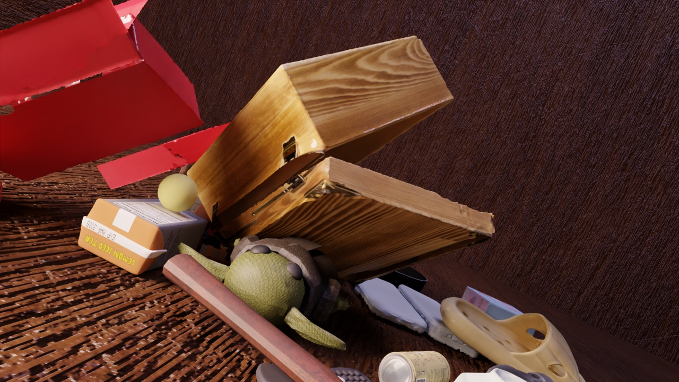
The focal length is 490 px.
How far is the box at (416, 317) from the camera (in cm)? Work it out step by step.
Edges: (363, 300), (474, 349)
True size ≈ 19.5 cm
Apparent size = √((474 - 363)² + (349 - 300)²) = 121 px
Depth = focal length · true size / apparent size = 490 · 19.5 / 121 = 79.0 cm
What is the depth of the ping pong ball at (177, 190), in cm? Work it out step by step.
Edges: (157, 192), (197, 192)
True size ≈ 4.2 cm
Apparent size = 197 - 157 = 40 px
Depth = focal length · true size / apparent size = 490 · 4.2 / 40 = 51.5 cm
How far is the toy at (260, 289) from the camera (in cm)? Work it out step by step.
Edges: (178, 246), (345, 349)
True size ≈ 19.8 cm
Apparent size = √((345 - 178)² + (349 - 246)²) = 196 px
Depth = focal length · true size / apparent size = 490 · 19.8 / 196 = 49.5 cm
